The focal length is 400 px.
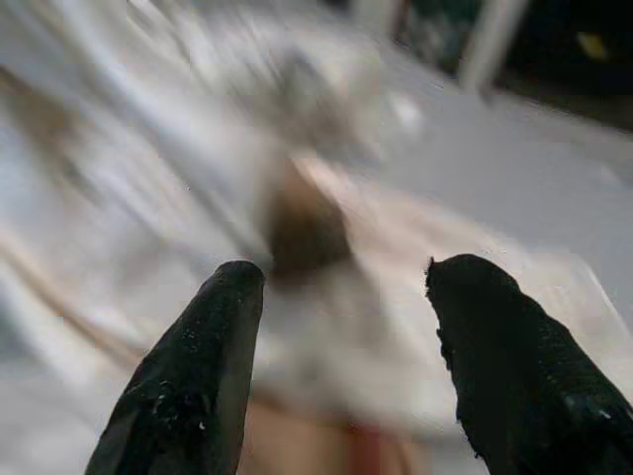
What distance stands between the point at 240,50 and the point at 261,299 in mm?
323

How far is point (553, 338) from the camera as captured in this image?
0.065m

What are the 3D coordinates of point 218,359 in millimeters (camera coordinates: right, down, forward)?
(-16, 20, 65)

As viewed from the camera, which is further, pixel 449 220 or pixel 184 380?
pixel 449 220

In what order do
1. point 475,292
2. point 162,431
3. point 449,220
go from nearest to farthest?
point 162,431 < point 475,292 < point 449,220

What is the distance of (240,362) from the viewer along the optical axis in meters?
0.075

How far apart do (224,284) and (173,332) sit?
0.018 metres

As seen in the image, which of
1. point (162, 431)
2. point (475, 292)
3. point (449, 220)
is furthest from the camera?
point (449, 220)

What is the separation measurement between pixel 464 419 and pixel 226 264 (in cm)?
6.4

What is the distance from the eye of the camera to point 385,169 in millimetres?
443

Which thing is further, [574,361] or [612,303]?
[612,303]

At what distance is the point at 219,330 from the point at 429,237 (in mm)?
244

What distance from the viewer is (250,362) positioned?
0.291ft

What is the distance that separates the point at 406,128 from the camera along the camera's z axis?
0.483 m

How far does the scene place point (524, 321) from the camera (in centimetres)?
7.0

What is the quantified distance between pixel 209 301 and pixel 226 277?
1.3cm

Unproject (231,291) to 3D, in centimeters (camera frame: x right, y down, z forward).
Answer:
(-1.7, 1.2, 8.2)

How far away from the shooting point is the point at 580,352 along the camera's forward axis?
0.063 m

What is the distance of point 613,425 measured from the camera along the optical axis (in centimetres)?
5.4

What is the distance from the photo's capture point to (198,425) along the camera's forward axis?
58 millimetres

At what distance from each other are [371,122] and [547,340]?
40.5cm

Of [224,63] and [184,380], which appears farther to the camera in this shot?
[224,63]

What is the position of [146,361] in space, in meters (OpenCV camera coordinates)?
(-0.028, 0.021, 0.066)
